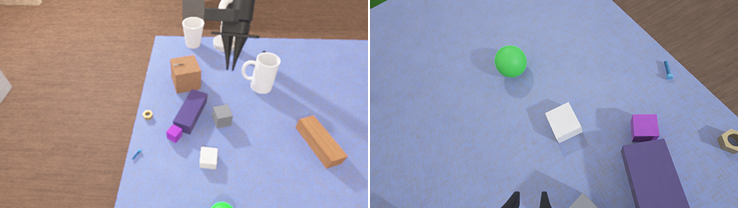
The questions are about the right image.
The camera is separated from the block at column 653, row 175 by 25 cm.
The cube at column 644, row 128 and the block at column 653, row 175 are 6 cm apart.
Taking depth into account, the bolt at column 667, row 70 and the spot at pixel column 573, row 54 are 16 cm apart.
